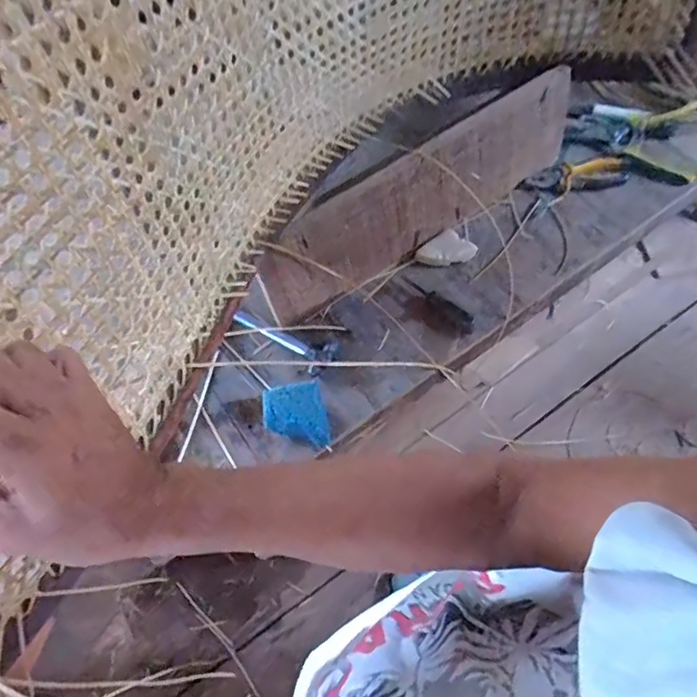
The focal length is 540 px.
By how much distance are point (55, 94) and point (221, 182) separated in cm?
18.8

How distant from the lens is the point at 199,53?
42.6 centimetres

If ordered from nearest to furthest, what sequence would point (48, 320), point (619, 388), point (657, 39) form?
point (48, 320) → point (657, 39) → point (619, 388)

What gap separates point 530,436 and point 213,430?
89.4cm

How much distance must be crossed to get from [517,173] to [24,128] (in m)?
0.67

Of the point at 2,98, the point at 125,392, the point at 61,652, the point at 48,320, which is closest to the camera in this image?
the point at 2,98

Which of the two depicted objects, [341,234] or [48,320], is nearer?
[48,320]

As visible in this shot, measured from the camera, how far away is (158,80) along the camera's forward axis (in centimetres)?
39.5

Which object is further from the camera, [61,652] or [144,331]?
[61,652]

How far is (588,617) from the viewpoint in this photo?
0.21m

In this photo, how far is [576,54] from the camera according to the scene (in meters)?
0.75

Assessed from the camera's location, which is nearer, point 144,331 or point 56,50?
point 56,50

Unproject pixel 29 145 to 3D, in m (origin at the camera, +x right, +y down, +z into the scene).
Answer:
(-0.185, -0.118, 0.313)

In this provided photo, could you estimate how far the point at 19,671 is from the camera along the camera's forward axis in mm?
1084

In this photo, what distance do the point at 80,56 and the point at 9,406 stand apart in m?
0.22

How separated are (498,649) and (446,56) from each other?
68.9cm

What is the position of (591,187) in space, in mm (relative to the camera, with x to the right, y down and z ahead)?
(365, -242, 812)

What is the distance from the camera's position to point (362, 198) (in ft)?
2.19

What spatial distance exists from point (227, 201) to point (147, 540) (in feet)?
1.08

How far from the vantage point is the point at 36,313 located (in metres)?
0.34

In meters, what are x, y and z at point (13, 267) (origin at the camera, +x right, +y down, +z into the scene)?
(-0.199, -0.048, 0.320)

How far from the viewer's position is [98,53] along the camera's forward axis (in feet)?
1.12

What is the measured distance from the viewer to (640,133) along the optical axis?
2.779 feet
